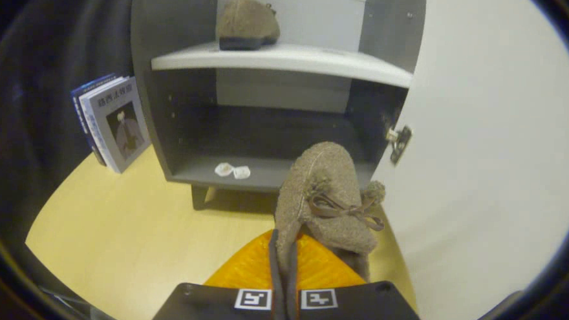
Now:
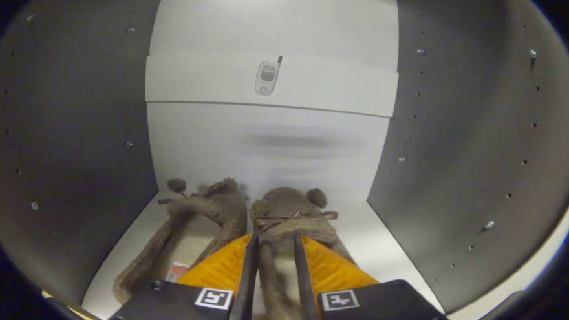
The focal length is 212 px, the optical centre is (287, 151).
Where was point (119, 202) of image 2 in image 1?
[184, 30]
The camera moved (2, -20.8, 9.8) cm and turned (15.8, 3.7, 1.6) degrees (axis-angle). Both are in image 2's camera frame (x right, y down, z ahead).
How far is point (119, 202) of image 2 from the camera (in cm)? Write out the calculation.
Same point in image 1: (184, 30)
Lens distortion: too large to triangulate
Depth ≈ 18.7 cm
